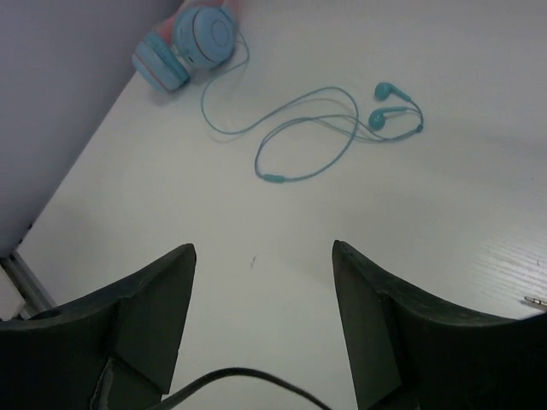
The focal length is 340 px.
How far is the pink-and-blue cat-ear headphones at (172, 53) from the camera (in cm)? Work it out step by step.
True size ≈ 15.3 cm
Edge pixels: (140, 73), (233, 17)
Apparent size = √((233 − 140)² + (73 − 17)²) = 109 px
Depth = focal length × true size / apparent size = 340 × 15.3 / 109 = 47.7 cm
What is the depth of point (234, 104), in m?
0.446
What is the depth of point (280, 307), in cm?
30.7
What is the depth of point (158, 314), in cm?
10.2
